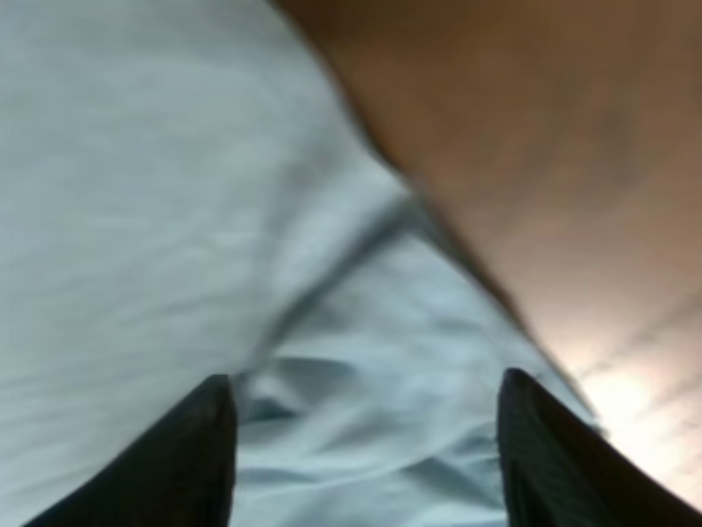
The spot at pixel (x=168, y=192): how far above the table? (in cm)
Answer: Measured up from the table, the spot at pixel (x=168, y=192) is at 0.0 centimeters.
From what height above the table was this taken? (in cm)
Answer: The camera is 18.7 centimeters above the table.
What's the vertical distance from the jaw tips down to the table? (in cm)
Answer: The tool tip's height over the table is 10.4 centimeters.
